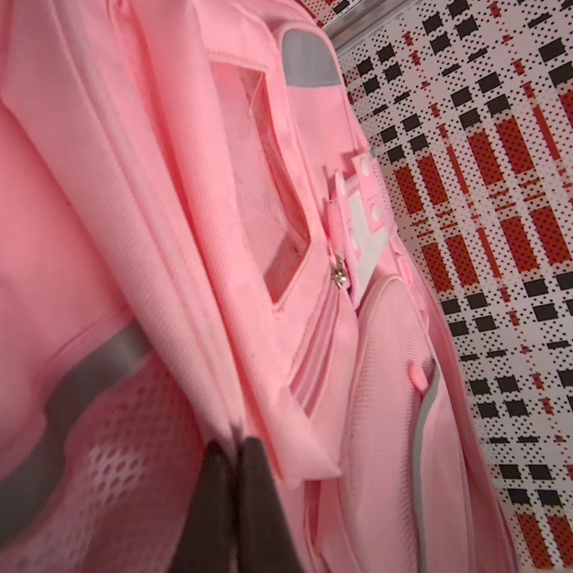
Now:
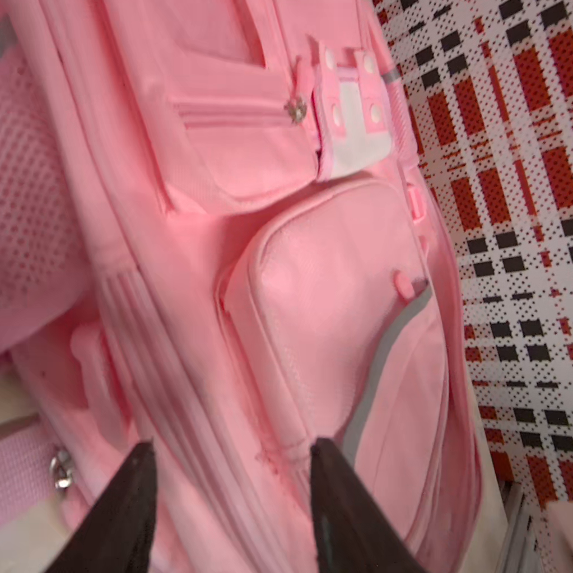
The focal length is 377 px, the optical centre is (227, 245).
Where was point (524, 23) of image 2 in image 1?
[474, 111]
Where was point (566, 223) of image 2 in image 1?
[528, 285]
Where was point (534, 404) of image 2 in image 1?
[517, 459]
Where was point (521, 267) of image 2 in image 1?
[492, 326]
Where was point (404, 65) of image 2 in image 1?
[371, 142]
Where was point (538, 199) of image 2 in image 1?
[501, 263]
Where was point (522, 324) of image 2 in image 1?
[499, 381]
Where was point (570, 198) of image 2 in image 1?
[529, 262]
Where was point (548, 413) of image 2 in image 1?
[531, 468]
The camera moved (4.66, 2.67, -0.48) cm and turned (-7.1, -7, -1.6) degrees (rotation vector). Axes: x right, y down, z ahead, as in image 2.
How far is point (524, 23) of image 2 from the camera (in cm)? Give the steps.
In image 1: (474, 111)
Lens distortion: small, but non-square pixels can throw off triangulation
Estimated depth ≈ 44.9 cm
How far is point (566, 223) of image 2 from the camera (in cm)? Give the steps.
In image 1: (528, 285)
Lens distortion: small
With the camera's turn undone = (528, 285) rotated by (7.1, 7, 1.6) degrees = (609, 250)
Shift in x = 609 - 566 = 43 px
Pixels from centre = 609 - 227 = 382 px
Depth = (focal length · move right - pixels from centre · move ahead) / shift = (377 · 4.66 - 382 · (-0.48)) / 43 = (1756.82 - (-183.36)) / 43 = 1940.18 / 43 = 45.1 cm
